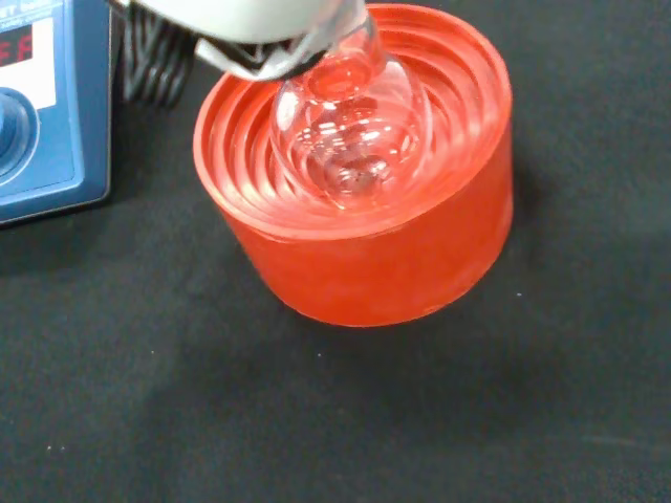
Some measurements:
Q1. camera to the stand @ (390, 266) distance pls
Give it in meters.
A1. The depth is 0.173 meters.

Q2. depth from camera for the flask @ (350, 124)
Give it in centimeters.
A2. 18.2 centimeters, roughly.

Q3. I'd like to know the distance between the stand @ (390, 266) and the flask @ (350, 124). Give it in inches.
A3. Close to 1.7 inches.

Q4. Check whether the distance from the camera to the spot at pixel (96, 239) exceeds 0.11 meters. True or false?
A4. true

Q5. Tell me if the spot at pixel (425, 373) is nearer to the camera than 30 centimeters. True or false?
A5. true

